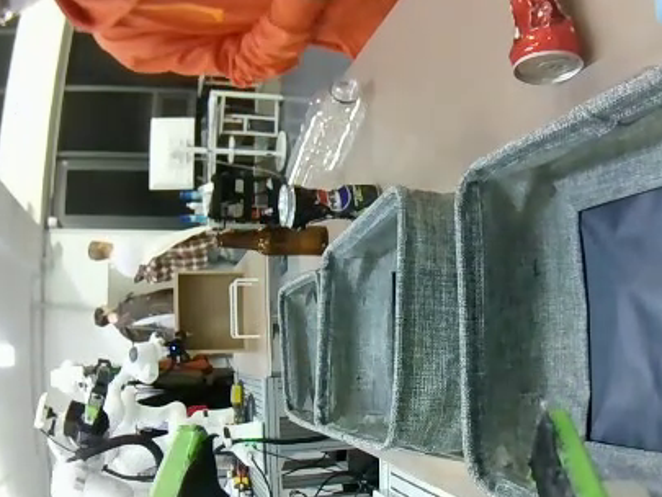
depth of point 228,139 Around 519.7 cm.
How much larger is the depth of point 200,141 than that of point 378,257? Around 453.5 cm.
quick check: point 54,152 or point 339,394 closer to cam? Point 339,394.
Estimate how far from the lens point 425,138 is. Around 64.9 cm.
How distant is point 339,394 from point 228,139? Around 473.8 cm.
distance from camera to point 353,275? Around 73.3 cm.
